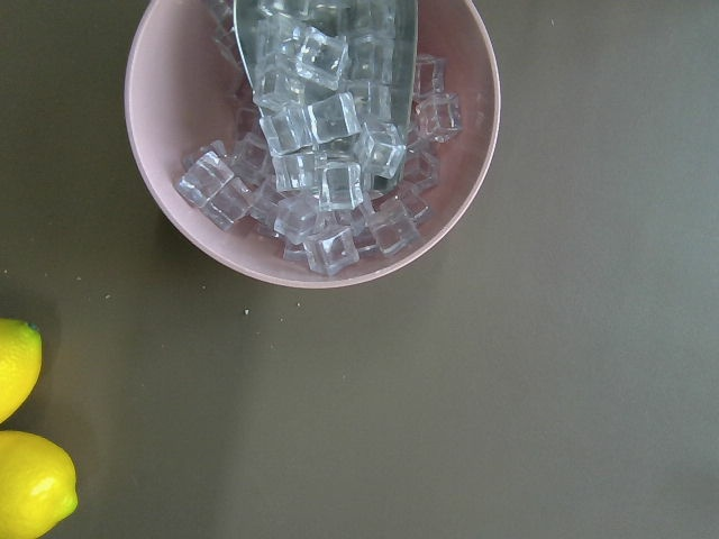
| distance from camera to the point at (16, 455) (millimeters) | 321 |
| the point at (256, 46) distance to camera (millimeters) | 285 |
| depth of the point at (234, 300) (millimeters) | 373 |
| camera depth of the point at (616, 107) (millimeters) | 379 |
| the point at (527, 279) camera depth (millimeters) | 379 |
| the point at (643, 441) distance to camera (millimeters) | 384 |
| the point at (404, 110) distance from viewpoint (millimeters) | 293 |
